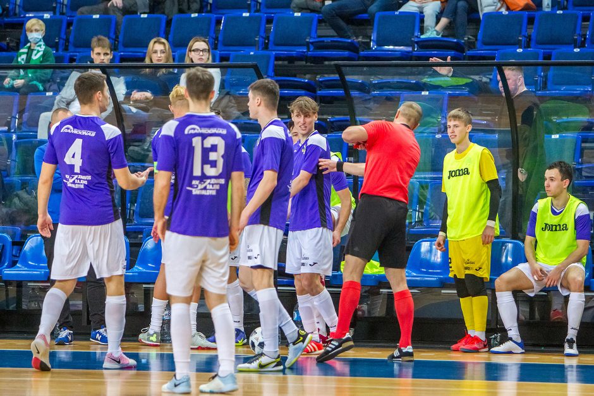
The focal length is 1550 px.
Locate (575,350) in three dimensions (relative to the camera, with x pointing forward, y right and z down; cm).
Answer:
(1374, 247, 135)

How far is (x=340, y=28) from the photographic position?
2366 cm

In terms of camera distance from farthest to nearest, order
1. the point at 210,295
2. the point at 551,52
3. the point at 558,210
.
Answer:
the point at 551,52 → the point at 558,210 → the point at 210,295

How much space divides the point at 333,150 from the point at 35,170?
125 inches

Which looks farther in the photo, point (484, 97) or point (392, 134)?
point (484, 97)

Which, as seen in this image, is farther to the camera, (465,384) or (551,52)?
(551,52)

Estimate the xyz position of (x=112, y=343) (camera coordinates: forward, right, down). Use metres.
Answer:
(10.84, -1.29, 1.01)

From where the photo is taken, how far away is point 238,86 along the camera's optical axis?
15164 mm

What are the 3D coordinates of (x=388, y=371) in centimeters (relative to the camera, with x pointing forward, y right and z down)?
(1100, 65, 123)

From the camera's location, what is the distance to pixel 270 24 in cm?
2541

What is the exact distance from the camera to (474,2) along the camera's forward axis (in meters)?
23.5

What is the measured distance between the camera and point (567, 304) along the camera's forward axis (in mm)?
14852

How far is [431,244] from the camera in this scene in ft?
50.6

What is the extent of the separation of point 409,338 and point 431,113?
11.2ft

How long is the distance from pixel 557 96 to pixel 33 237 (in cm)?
552

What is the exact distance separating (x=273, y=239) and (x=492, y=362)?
2.51 meters

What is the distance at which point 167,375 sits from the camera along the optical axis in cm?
1024

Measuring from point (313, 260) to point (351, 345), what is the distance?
4.65 feet

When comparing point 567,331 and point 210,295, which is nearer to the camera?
point 210,295

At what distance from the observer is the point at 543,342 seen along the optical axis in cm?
1482

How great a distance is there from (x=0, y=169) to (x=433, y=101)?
4.60 meters

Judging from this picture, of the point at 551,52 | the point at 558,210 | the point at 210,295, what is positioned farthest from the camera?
the point at 551,52

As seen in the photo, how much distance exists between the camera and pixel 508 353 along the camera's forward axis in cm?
1404
